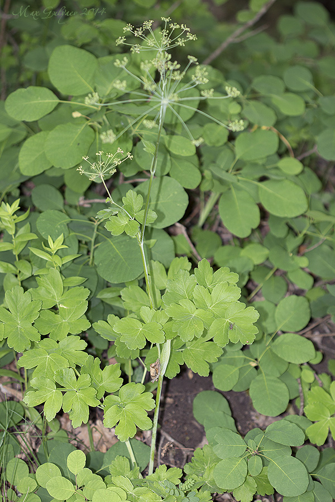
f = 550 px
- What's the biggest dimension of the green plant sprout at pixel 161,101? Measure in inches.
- approx. 22.7 inches
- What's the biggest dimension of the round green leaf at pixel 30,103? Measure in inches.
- approx. 3.0 inches
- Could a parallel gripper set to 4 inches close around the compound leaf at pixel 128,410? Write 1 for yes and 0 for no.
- 1
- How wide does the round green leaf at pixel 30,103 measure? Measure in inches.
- approx. 1.9 inches
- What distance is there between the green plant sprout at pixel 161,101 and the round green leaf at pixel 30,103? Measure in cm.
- approx. 21.0 centimeters
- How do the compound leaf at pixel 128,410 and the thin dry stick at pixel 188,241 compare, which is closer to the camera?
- the compound leaf
